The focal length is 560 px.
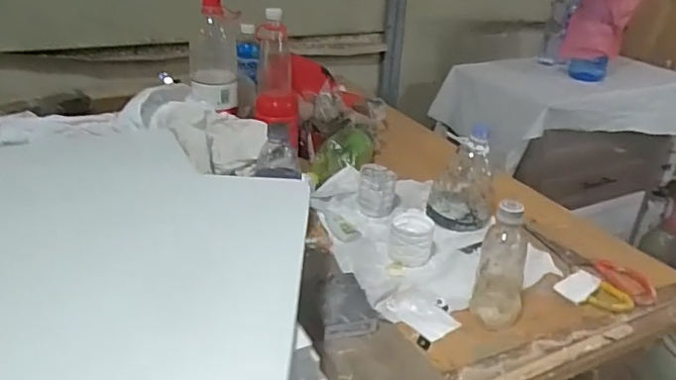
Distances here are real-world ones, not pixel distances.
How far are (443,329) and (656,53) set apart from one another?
65.75 inches

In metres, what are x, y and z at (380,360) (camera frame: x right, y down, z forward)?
(0.049, 0.199, 0.648)

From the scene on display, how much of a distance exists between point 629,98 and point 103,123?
1.42 metres

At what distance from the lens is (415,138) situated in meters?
1.22

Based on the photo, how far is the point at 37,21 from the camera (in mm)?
1307

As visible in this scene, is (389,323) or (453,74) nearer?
(389,323)

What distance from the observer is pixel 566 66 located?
67.68 inches

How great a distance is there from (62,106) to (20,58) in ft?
0.54

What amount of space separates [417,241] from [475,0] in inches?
85.44

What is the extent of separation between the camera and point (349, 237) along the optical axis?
852 mm

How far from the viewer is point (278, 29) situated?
103.0cm

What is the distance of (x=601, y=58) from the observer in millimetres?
1604

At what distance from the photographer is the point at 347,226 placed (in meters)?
0.87

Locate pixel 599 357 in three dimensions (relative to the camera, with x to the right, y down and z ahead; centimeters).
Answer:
(32.7, 21.0, 69.7)

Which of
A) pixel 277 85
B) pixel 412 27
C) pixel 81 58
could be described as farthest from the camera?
pixel 412 27

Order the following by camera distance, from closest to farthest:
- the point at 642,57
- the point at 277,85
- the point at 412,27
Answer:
1. the point at 277,85
2. the point at 412,27
3. the point at 642,57

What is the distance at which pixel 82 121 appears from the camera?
2.968 feet

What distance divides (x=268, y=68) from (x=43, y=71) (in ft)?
1.68

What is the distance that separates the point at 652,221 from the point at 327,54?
5.004 ft

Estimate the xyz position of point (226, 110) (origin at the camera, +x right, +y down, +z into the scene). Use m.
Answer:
(-0.198, -0.141, 0.988)

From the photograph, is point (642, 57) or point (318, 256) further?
point (642, 57)

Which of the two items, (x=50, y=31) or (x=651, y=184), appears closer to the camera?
(x=50, y=31)

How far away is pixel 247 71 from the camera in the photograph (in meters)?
1.13
